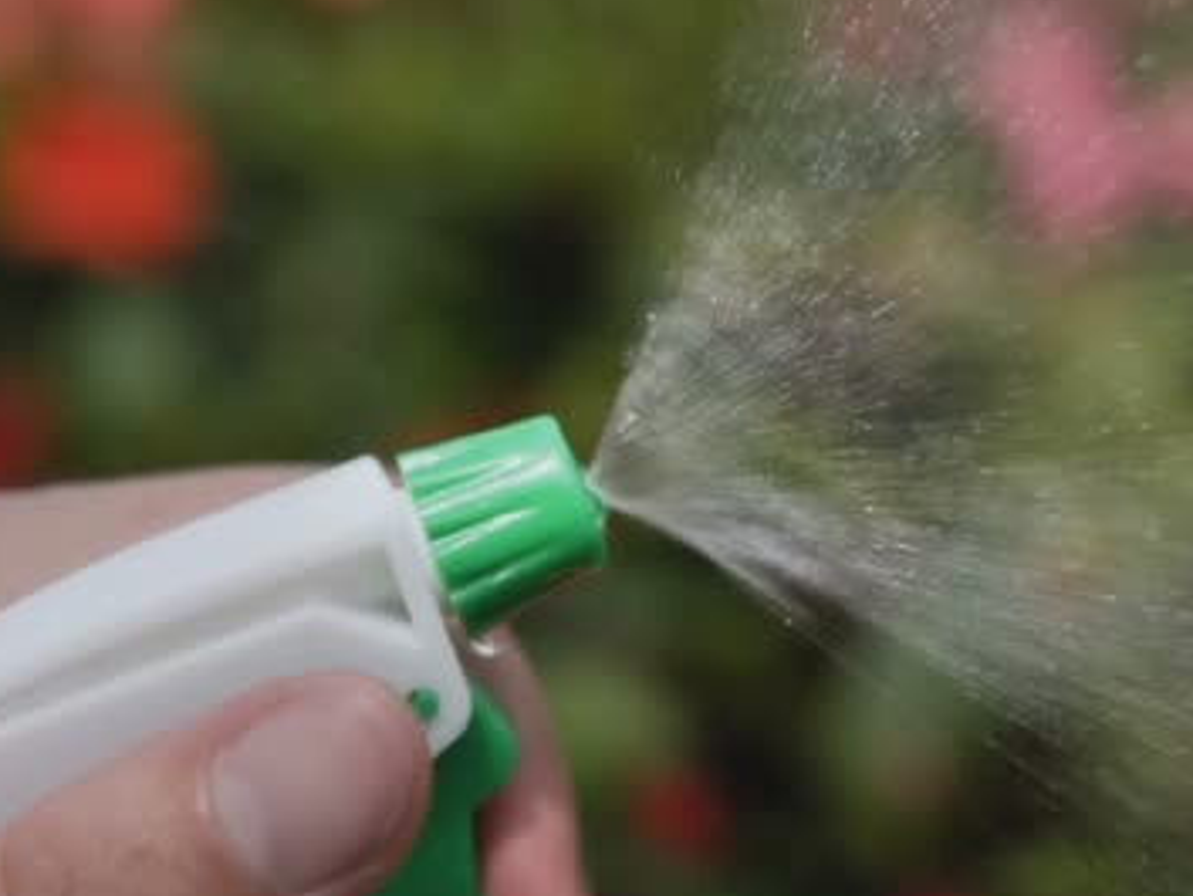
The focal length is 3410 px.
1. The green plastic part @ (505, 515) width?
Approximately 2.0 centimeters.
